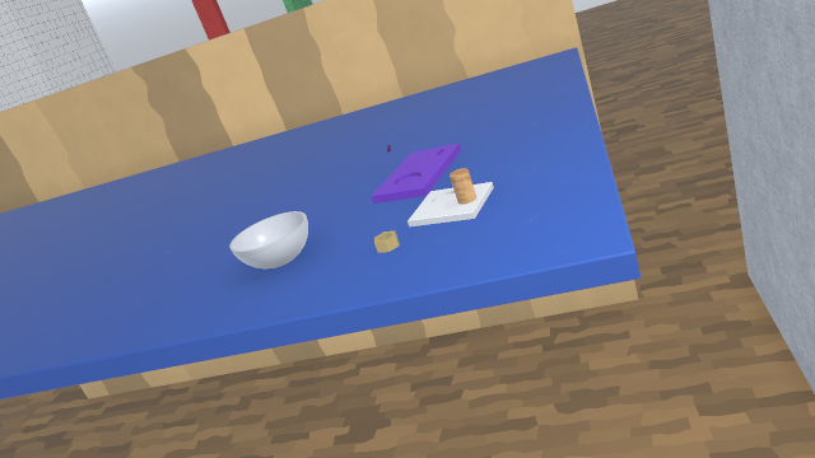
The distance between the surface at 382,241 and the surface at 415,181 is 17.4 cm.
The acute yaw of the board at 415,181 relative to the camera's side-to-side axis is 67 deg.
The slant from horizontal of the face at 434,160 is 2 deg.
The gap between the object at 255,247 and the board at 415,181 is 10.6 cm.
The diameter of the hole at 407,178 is 4.0 cm.
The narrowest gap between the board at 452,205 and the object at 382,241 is 3.4 cm.
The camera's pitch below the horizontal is 22 deg.
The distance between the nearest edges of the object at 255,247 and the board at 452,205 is 12.5 cm.
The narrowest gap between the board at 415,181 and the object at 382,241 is 12.1 cm.
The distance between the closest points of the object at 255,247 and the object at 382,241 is 9.5 cm.
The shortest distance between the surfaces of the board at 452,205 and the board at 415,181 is 1.3 cm.
